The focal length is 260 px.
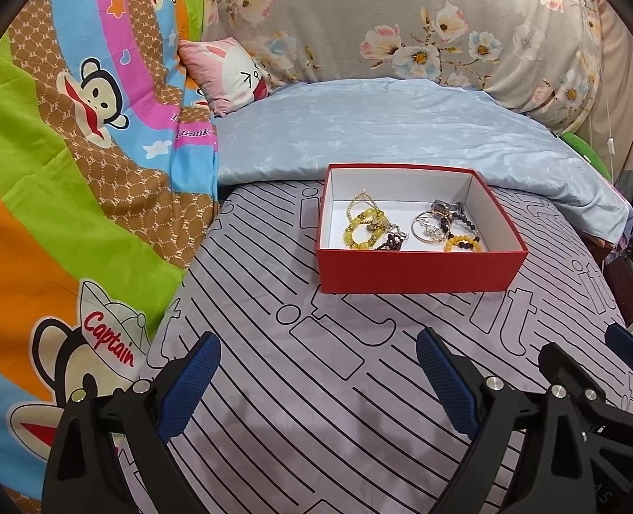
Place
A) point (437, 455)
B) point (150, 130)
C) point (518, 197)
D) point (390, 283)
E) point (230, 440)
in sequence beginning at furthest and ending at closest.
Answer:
point (150, 130)
point (518, 197)
point (390, 283)
point (230, 440)
point (437, 455)

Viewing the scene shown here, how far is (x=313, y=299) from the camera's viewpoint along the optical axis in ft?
0.906

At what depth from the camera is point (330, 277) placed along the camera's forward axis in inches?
10.17

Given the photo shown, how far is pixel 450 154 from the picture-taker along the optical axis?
0.421 m

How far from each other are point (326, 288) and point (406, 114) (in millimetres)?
618

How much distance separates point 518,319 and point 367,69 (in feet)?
3.677

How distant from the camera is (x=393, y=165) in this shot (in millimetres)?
349

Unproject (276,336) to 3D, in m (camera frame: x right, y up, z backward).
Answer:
(-0.040, -0.079, -0.247)

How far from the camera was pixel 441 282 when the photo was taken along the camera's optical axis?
0.248 m

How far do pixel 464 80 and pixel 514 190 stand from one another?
855 mm

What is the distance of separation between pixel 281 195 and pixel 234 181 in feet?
0.337

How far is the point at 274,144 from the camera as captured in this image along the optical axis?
499mm

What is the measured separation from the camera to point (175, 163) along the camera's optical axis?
43.4 cm

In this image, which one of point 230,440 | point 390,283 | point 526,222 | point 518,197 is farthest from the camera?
point 518,197

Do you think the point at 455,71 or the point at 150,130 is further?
the point at 455,71

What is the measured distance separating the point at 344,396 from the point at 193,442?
14.8 centimetres

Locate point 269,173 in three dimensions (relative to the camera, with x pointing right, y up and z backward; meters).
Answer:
(-0.082, 0.148, -0.434)

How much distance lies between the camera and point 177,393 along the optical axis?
0.211 feet

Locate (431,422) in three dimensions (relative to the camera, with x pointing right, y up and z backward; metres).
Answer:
(0.099, -0.142, -0.173)

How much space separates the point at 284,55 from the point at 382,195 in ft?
3.085

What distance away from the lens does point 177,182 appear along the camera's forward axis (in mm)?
419

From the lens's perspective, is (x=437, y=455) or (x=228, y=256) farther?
(x=228, y=256)

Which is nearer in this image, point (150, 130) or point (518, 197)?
point (518, 197)
